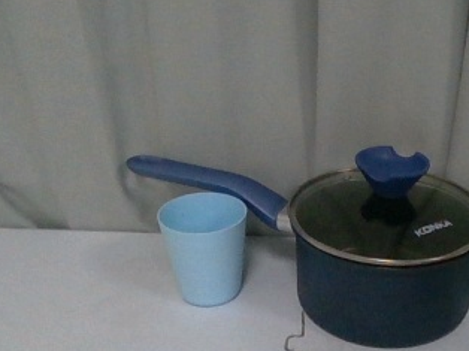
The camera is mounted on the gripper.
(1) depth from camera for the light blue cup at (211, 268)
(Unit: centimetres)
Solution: 51.7 centimetres
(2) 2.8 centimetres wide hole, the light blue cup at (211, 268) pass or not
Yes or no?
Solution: No
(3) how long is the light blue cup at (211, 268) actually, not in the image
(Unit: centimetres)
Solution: 10.3 centimetres
